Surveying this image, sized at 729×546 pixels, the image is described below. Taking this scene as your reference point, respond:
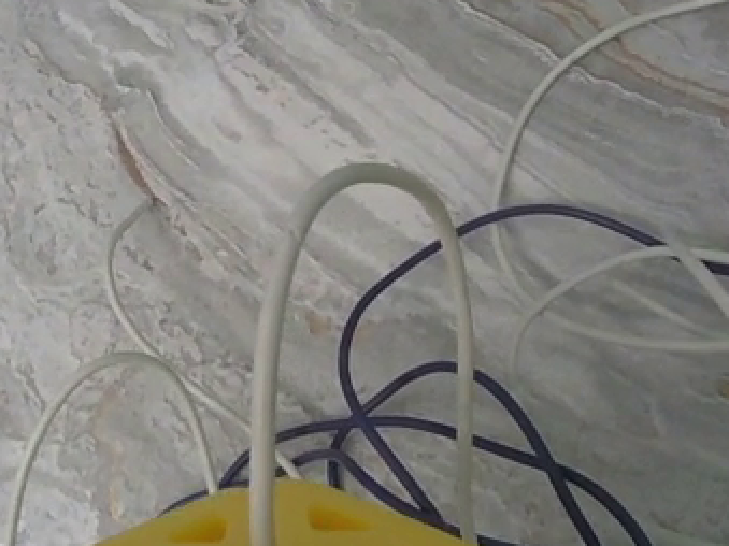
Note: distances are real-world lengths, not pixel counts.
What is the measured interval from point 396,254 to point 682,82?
0.063 metres

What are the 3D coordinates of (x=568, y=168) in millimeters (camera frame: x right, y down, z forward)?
(39, -20, 166)

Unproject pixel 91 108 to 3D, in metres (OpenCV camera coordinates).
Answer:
(-0.064, -0.039, 0.190)

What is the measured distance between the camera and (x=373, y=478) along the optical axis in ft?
0.529

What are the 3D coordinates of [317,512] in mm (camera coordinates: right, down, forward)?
(-5, 24, 85)

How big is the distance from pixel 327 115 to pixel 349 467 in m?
0.072

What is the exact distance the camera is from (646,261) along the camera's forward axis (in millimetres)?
160

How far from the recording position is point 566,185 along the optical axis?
166 mm

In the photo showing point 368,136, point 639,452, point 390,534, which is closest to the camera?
point 390,534

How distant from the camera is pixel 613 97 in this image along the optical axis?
168mm

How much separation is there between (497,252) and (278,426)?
54 mm

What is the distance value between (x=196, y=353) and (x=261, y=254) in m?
0.024

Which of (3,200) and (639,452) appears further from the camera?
(3,200)

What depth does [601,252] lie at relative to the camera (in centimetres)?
16.2

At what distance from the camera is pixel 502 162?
0.551ft

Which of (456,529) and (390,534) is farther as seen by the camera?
(456,529)

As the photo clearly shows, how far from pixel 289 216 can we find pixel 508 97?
0.050 metres

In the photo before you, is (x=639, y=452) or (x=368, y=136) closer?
(x=639, y=452)

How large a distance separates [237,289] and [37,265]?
49 mm

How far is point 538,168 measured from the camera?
167 mm

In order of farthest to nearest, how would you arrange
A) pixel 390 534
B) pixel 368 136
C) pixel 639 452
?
pixel 368 136, pixel 639 452, pixel 390 534

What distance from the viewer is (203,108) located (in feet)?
0.604

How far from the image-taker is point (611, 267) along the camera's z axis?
0.529ft
